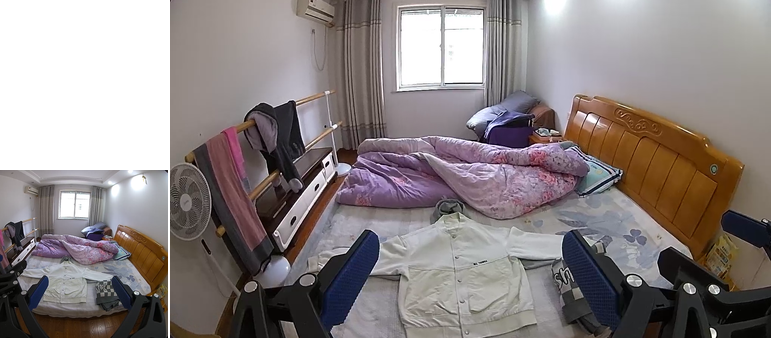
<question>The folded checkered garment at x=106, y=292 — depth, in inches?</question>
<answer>26.7 in</answer>
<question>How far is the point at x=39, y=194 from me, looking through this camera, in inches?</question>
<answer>77.7 in</answer>
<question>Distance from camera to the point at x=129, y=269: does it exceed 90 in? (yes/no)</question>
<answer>No</answer>
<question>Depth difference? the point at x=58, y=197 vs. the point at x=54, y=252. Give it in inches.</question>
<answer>39.4 in</answer>
